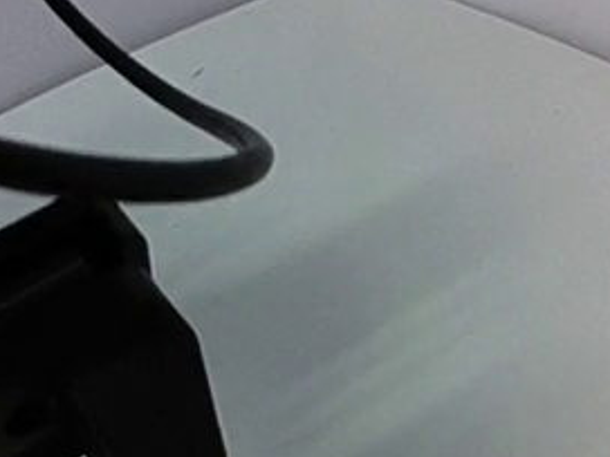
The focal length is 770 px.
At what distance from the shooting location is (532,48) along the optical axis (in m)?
0.496

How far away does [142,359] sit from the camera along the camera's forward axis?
107 mm

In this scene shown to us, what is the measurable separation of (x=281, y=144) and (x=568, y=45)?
0.207m

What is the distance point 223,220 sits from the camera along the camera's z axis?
40.0 cm

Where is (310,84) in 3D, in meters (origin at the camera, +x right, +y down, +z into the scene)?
(0.004, -0.095, 0.503)

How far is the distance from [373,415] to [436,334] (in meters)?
0.047

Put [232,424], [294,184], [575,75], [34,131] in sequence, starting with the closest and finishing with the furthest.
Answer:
[232,424], [294,184], [575,75], [34,131]

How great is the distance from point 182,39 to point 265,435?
0.412m

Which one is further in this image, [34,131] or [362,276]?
[34,131]

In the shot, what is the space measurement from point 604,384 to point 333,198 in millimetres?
176

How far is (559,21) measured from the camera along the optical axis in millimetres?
500

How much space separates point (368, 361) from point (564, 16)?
1.031 feet

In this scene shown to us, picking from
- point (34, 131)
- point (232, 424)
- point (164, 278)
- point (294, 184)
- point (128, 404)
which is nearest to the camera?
point (128, 404)

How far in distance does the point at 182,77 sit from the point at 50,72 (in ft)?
0.398

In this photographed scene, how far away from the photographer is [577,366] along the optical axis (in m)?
0.281

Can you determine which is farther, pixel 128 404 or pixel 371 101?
pixel 371 101

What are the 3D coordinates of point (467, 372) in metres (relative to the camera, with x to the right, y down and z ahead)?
(0.063, 0.055, 0.290)

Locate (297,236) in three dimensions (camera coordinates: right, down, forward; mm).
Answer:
(-4, 4, 377)

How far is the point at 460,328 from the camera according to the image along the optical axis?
0.309 meters

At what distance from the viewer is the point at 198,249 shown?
38.4 centimetres

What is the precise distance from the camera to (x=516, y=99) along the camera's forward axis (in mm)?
443

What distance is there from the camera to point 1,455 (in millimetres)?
108
